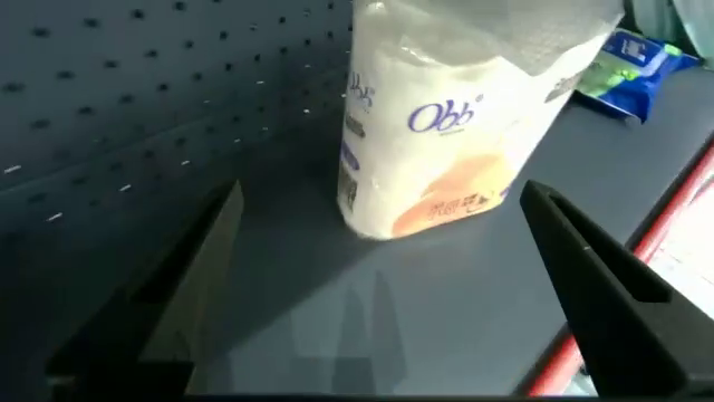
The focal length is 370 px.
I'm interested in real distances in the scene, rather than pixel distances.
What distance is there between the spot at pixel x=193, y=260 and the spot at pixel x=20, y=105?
Approximately 24 cm.
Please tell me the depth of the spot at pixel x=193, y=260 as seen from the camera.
Approximately 9 cm.
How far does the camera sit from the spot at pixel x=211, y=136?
Approximately 32 cm.
